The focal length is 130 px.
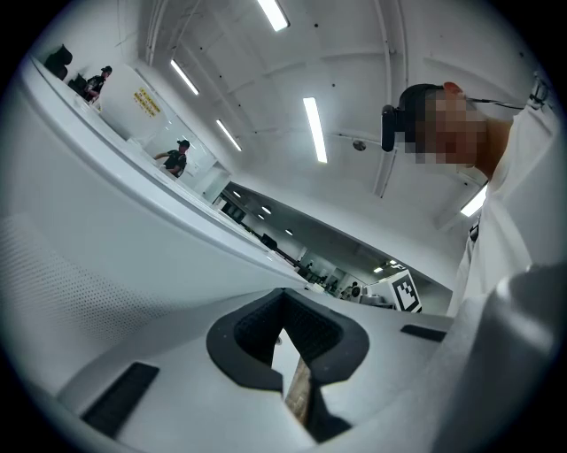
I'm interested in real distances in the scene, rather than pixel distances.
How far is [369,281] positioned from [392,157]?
4.851m

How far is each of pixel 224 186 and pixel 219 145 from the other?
165.6cm

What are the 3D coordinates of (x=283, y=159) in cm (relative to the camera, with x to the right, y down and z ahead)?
(4.3, -229.7, 444.6)

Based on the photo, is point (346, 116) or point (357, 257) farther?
point (357, 257)

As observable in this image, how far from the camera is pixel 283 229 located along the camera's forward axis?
5.649 metres

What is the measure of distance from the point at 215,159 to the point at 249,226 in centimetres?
315.5

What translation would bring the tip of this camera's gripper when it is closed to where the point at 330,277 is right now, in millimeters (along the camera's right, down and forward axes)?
(1964, 2155, 5097)

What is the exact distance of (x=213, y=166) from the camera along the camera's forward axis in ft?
15.818

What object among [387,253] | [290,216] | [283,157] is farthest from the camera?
[290,216]

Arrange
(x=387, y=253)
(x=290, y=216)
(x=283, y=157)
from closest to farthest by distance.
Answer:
(x=387, y=253) < (x=283, y=157) < (x=290, y=216)

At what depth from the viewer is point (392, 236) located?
8.409ft

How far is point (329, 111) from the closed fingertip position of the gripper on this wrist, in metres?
3.292

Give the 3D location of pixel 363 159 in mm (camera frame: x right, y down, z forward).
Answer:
(1840, -1483, 2604)

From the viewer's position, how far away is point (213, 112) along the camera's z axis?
3744mm

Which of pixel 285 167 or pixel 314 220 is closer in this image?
pixel 314 220

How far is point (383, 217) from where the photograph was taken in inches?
109.33

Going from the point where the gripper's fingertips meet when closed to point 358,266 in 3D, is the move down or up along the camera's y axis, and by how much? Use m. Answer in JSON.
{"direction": "down", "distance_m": 1.677}

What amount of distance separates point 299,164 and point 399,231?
3.470 metres

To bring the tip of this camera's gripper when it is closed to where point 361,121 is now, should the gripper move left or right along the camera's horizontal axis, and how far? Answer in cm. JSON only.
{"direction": "right", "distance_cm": 149.1}

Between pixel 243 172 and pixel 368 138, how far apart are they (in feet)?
15.058

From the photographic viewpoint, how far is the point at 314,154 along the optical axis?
3.451m

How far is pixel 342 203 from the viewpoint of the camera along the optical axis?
10.810 ft

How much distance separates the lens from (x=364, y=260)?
4.902 meters

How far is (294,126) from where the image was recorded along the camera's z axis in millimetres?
3112

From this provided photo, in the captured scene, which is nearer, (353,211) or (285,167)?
(353,211)

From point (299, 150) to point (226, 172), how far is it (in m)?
3.407

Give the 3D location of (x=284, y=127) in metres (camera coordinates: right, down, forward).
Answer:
(0.060, -2.749, 3.309)
